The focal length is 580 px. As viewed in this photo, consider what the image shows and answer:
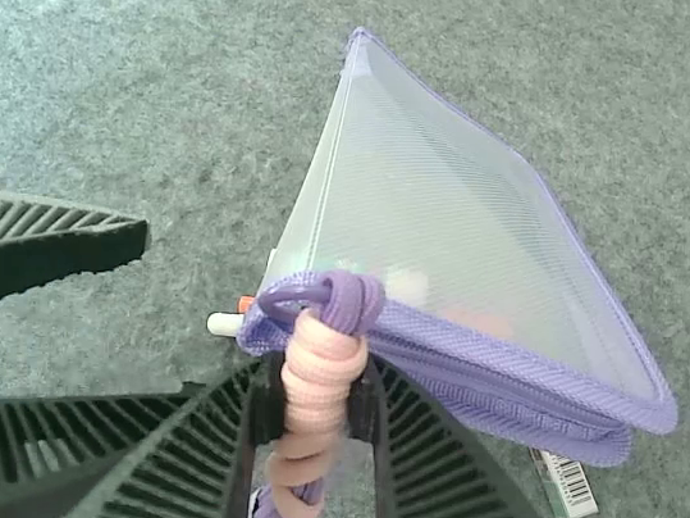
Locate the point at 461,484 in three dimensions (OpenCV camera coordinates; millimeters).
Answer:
(19, 36, 92)

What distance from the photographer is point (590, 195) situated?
315 millimetres

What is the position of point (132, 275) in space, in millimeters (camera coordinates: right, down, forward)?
(-108, 8, 298)

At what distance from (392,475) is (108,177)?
0.272m

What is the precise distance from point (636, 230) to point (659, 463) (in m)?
0.119

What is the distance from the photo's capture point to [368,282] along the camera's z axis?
0.443 feet

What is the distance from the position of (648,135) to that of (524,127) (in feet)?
0.231

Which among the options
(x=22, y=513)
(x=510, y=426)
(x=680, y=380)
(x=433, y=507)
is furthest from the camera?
(x=680, y=380)

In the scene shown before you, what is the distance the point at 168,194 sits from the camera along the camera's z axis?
1.027ft

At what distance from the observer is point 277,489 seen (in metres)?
0.130

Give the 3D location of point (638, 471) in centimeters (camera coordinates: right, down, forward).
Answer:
(13.8, 10.0, 26.8)

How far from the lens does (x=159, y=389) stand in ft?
0.914

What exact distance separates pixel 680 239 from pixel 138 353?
287 millimetres

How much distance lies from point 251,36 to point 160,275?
0.503 feet

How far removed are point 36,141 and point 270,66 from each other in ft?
0.445

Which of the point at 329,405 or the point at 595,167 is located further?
the point at 595,167

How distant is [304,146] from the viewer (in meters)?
0.323

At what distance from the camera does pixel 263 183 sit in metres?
0.316

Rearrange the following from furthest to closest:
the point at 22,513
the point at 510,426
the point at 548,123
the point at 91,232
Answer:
the point at 548,123 → the point at 510,426 → the point at 91,232 → the point at 22,513

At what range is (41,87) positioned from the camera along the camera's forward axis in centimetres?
33.5

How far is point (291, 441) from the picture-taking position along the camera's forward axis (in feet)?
0.411

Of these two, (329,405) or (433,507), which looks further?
(329,405)
